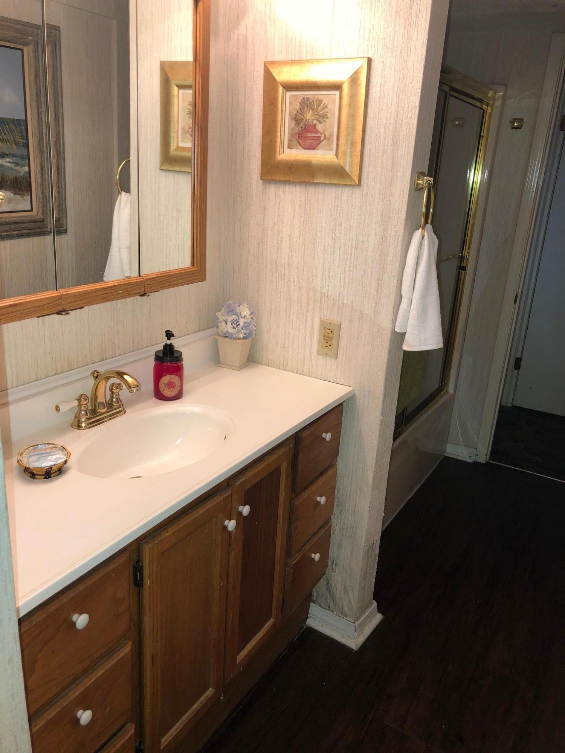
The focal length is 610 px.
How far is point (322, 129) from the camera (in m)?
1.69
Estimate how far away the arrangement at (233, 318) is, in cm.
194.6
